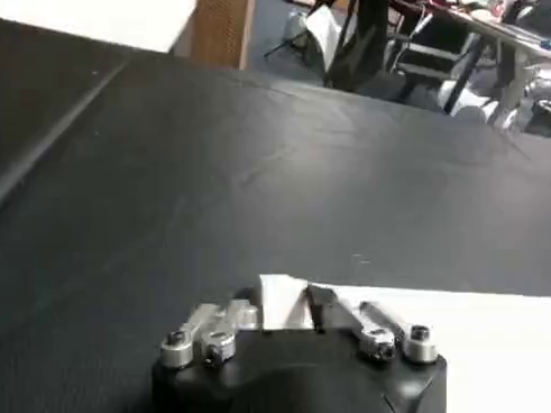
**Question:** How far away does the surface at (51,221) sit from the point where this was shot? Give it in m.
**Answer:** 0.248m

**Question:** camera-to-surface at (277,82) minus camera-to-surface at (273,134)? Give it in m.
**Answer:** 0.120m

**Question:** Would the surface at (84,258) be farther from the viewpoint than the surface at (339,153)? True or false?
**Answer:** false

